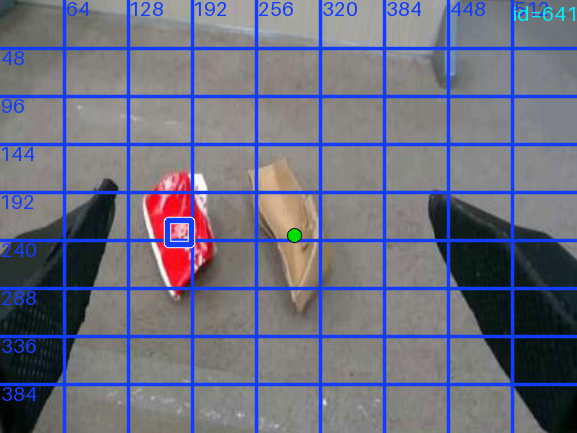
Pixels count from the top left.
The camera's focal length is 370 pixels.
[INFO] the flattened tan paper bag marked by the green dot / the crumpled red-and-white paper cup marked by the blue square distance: 16.0 centimetres
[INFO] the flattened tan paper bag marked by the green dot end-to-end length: 18.6 centimetres
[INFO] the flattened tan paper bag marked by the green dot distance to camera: 52.2 centimetres
